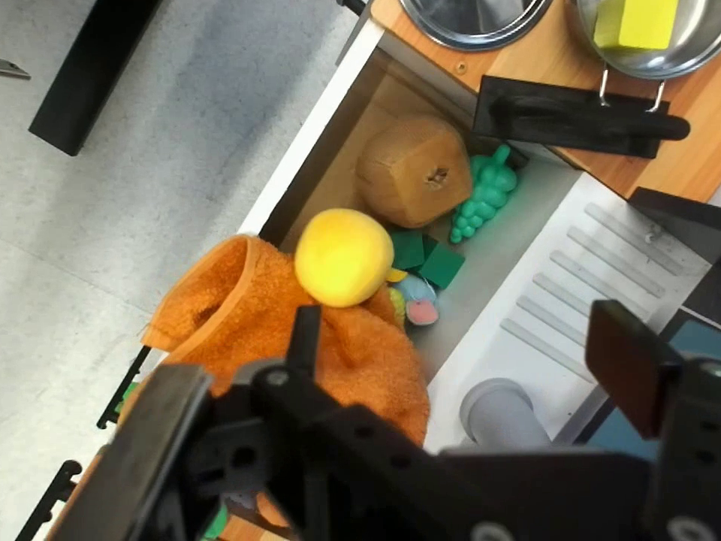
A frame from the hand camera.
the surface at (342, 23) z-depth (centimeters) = 85.4
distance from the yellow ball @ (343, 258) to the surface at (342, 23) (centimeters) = 64.7
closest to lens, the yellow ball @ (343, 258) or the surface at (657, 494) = surface at (657, 494)
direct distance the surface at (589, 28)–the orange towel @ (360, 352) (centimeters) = 22.2
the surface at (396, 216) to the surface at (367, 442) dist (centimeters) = 30.0
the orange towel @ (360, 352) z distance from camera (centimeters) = 32.7
